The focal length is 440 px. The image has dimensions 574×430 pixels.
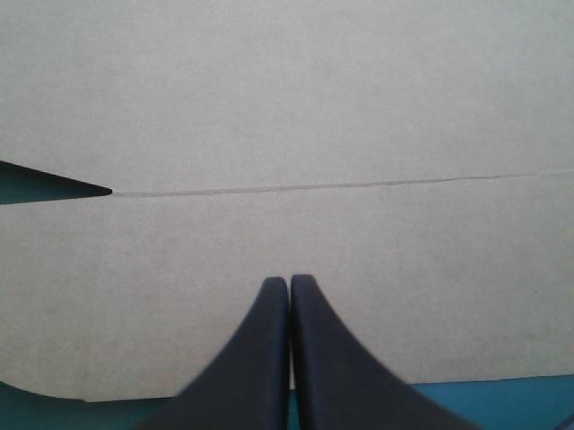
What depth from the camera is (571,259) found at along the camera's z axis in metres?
0.226

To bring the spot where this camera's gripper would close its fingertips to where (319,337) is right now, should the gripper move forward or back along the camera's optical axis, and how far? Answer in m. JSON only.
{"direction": "back", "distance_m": 0.035}

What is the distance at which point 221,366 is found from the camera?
0.250 ft

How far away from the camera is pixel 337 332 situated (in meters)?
0.086

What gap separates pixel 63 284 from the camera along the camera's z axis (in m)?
0.220

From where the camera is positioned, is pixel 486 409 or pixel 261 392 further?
pixel 486 409

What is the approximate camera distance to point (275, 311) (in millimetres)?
96

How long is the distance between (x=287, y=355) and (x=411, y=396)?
1.36 inches

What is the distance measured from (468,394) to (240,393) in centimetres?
17.4

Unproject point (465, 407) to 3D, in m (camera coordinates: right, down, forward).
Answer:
(0.082, 0.096, 0.201)

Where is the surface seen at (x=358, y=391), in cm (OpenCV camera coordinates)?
(1.1, 3.0, 6.7)

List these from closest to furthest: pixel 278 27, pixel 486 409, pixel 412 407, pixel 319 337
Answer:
pixel 412 407 < pixel 319 337 < pixel 486 409 < pixel 278 27

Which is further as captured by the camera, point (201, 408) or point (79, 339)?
point (79, 339)

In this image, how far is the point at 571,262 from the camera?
22.5 centimetres

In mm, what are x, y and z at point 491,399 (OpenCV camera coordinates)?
(94, 94, 202)

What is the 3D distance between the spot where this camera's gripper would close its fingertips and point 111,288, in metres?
0.132

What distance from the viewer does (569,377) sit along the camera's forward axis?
205 mm

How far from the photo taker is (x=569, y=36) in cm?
27.6

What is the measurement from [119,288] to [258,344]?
0.157m

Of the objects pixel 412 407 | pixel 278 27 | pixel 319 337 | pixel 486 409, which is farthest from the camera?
pixel 278 27

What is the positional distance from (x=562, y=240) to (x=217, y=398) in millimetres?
224

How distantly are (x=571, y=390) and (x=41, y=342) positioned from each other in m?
0.245

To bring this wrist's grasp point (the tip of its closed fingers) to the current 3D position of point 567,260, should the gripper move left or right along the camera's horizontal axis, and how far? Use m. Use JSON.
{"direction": "right", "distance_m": 0.141}

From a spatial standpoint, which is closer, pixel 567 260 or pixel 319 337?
pixel 319 337

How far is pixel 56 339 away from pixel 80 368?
18 mm

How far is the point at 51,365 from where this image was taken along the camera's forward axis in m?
0.206

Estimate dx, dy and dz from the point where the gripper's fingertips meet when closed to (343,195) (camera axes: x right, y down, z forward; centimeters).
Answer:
(3.1, -3.0, 12.1)
